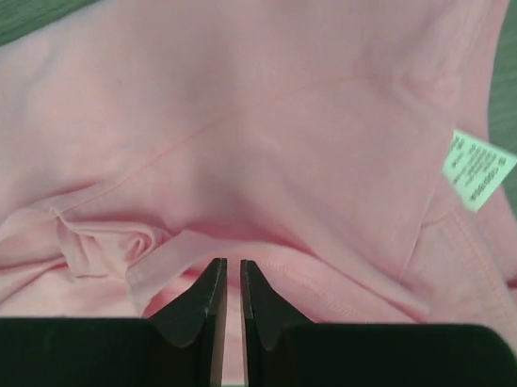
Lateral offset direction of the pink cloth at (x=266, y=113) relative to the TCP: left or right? right
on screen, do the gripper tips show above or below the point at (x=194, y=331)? above
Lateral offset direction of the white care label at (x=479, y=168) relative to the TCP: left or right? right
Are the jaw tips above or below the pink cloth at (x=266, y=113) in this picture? below
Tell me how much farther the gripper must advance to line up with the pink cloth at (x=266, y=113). 8 cm
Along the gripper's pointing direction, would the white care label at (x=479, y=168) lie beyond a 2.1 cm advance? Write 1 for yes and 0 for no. 1
